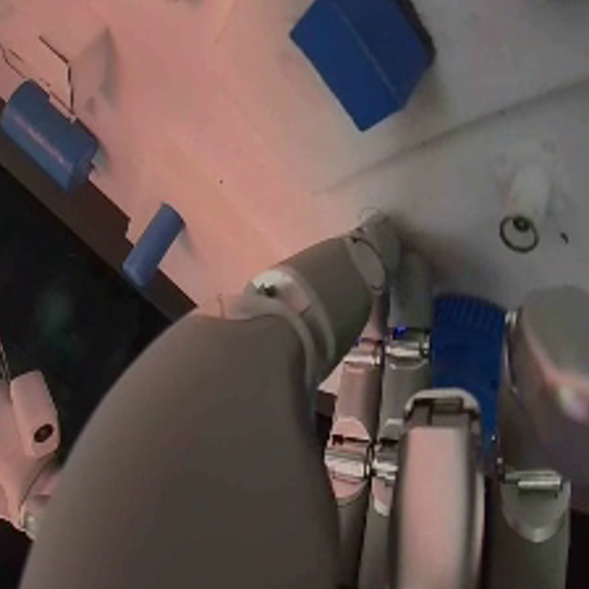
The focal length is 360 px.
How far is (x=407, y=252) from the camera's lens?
127 mm

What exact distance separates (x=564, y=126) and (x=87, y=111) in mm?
223

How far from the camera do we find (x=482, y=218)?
93mm

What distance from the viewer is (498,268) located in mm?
101

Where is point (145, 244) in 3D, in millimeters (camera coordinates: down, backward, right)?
(-23, -179, -77)

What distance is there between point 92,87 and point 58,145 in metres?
0.060

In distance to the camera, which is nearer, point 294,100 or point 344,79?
point 344,79

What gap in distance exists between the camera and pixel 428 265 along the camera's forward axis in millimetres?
123

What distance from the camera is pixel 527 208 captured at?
2.66 inches

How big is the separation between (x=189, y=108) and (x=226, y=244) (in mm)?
73

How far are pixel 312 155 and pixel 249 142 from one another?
36mm

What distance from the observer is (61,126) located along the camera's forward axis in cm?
18.7

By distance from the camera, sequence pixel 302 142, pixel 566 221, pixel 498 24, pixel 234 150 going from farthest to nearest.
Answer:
1. pixel 234 150
2. pixel 302 142
3. pixel 566 221
4. pixel 498 24

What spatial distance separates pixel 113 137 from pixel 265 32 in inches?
5.76

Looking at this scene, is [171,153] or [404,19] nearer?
[404,19]

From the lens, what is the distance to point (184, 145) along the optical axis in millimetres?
158

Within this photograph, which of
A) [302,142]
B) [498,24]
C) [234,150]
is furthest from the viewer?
[234,150]

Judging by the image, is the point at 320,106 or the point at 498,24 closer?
the point at 498,24

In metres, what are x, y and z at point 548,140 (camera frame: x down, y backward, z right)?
(-0.030, -0.066, 0.055)

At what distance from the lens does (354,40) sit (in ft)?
0.182

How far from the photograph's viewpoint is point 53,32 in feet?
0.364

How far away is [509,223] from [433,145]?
0.027 m

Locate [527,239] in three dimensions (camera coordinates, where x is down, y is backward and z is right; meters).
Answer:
(-0.012, -0.070, 0.051)
